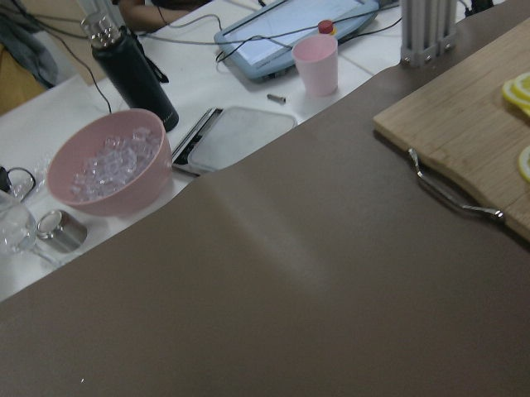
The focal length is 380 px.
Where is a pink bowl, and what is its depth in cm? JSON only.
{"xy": [107, 160], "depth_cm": 57.8}
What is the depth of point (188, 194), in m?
0.43
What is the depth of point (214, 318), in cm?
35.1
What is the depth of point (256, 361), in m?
0.33
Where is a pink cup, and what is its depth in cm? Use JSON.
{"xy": [317, 64], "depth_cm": 55.8}
